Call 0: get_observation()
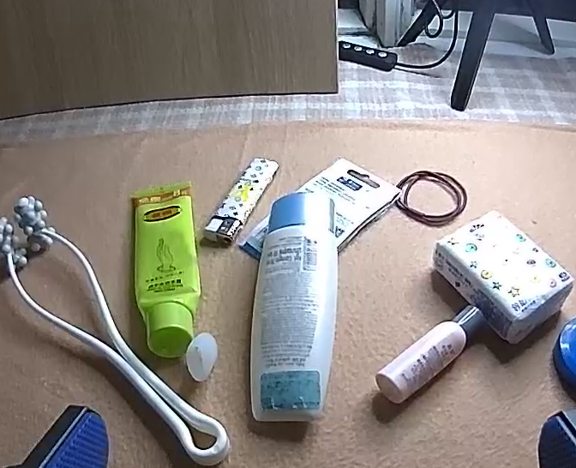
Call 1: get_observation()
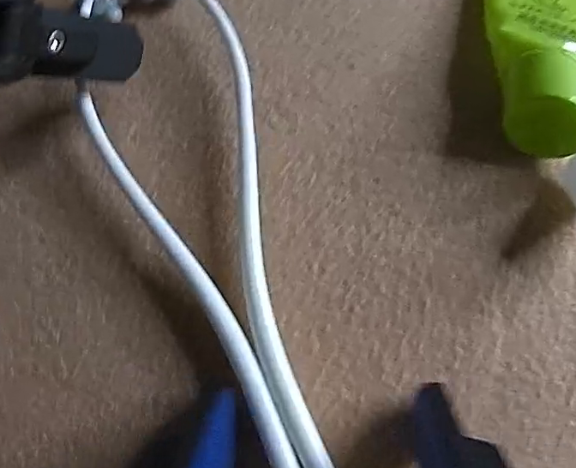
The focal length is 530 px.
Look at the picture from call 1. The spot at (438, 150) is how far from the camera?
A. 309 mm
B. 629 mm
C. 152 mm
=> C
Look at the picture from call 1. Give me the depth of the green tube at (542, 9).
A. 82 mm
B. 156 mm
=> B
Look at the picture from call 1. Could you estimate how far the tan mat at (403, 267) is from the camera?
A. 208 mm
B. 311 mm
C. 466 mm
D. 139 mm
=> D
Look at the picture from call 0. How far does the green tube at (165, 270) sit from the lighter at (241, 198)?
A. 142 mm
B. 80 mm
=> B
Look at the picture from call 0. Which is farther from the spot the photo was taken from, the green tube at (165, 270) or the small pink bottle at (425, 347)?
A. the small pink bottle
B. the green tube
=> B
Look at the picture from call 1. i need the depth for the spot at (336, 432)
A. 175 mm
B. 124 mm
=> B
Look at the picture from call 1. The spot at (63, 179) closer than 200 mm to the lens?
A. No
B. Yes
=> B
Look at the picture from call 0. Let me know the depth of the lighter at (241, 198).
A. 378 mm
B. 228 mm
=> A
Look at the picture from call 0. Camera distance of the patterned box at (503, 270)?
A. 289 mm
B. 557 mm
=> A
